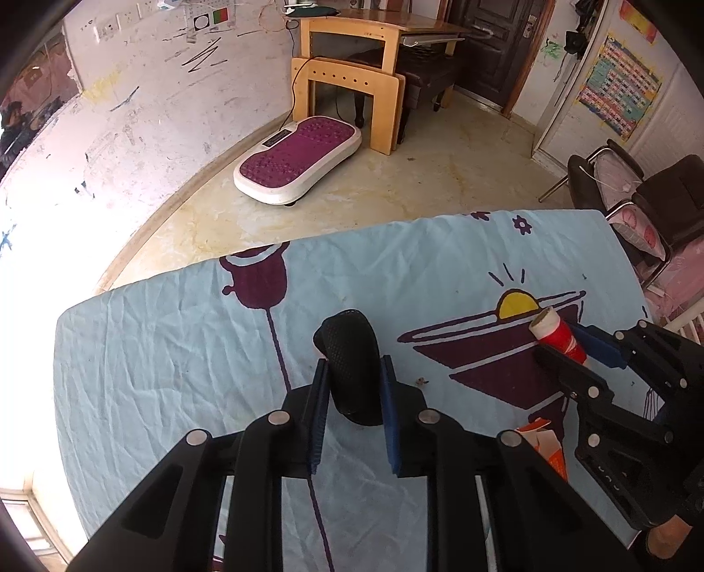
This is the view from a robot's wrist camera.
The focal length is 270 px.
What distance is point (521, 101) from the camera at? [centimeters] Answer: 155cm
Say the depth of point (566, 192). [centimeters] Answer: 138cm
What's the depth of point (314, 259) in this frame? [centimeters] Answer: 16cm
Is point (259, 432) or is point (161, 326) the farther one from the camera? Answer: point (161, 326)
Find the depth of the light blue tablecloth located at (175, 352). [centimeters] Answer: 13cm
